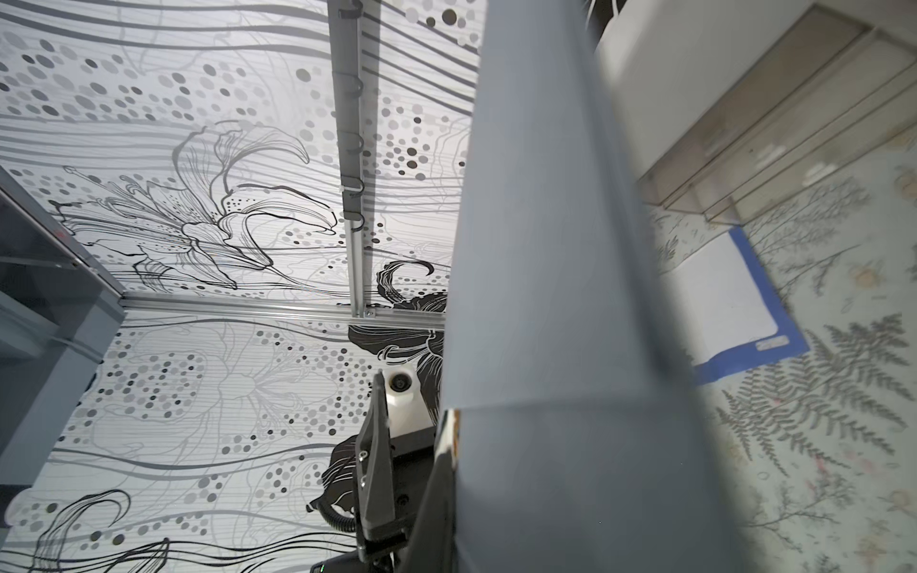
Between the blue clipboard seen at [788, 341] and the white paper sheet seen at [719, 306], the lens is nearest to the blue clipboard.
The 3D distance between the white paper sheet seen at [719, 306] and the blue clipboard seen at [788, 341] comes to 6.7 centimeters.
